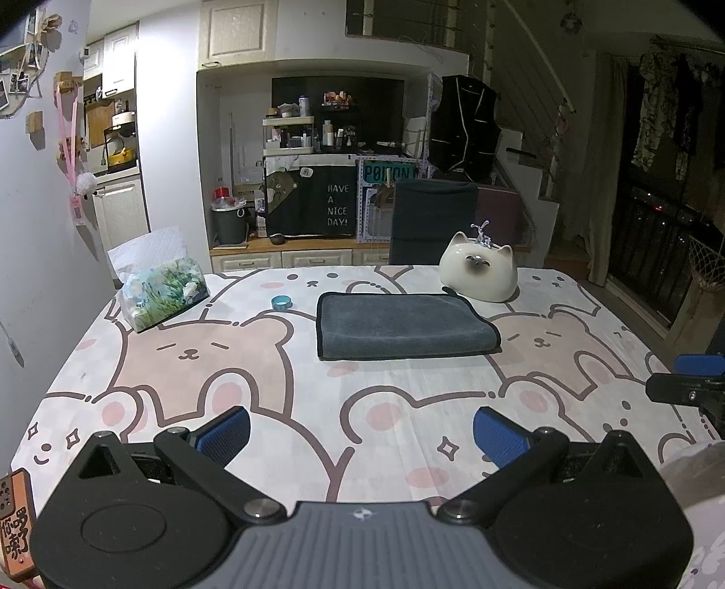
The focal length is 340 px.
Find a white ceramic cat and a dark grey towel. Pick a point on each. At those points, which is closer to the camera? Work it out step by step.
White ceramic cat: pixel (479, 273), depth ~ 66.1 cm
Dark grey towel: pixel (405, 326), depth ~ 57.2 cm
Depths: 57.2 < 66.1
Closer: dark grey towel
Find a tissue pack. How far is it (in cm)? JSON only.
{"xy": [158, 285], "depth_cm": 55.8}
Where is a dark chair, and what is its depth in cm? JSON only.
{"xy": [433, 222], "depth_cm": 137.5}
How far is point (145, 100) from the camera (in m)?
1.429
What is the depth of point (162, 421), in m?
0.389
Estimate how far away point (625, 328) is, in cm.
62.8
